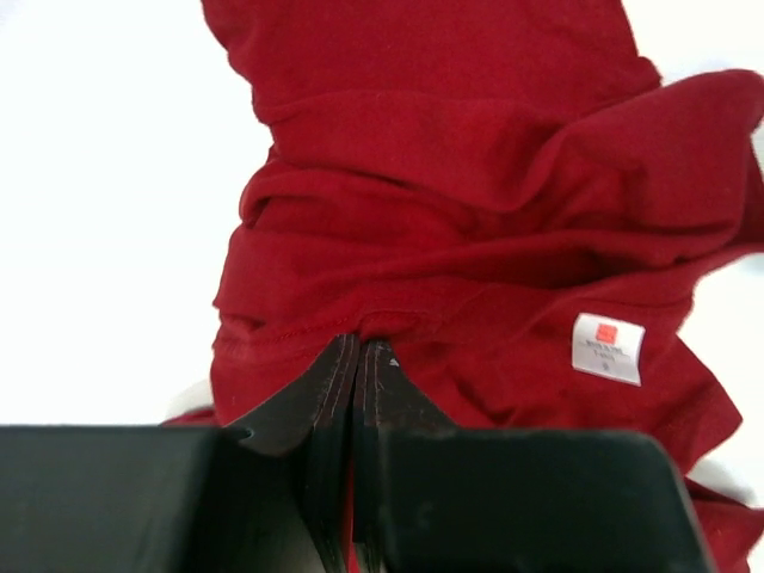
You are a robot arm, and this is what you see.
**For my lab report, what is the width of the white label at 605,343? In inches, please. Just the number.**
1.0

